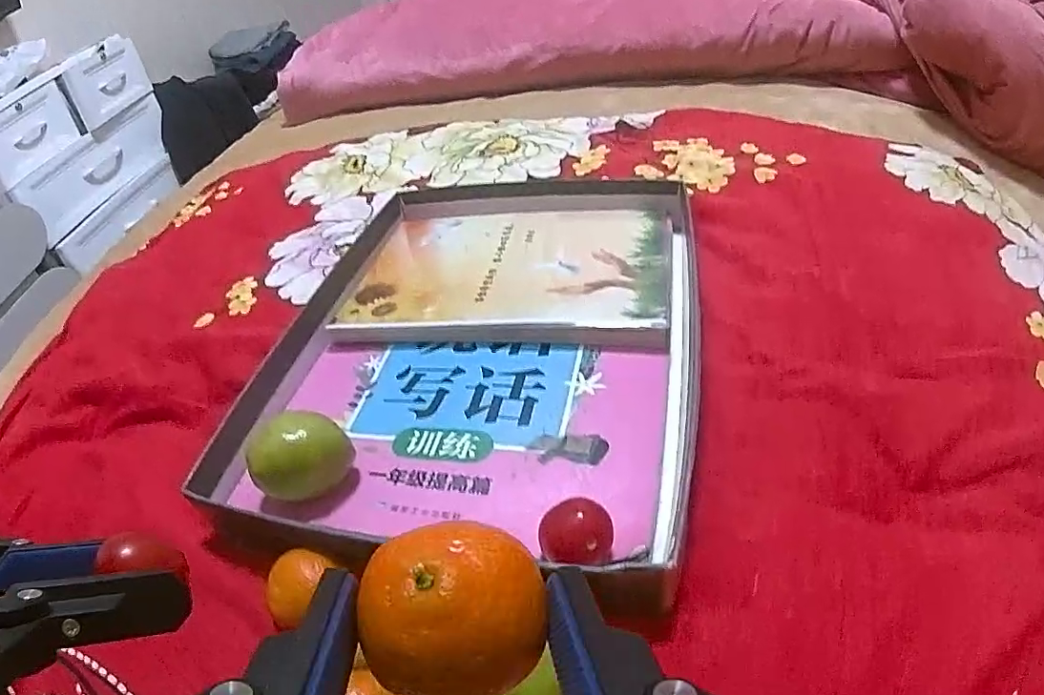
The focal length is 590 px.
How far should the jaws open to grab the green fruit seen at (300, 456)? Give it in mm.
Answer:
roughly 53 millimetres
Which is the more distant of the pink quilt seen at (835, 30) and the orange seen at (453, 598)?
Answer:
Looks like the pink quilt.
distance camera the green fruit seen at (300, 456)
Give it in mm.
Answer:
261 millimetres or so.
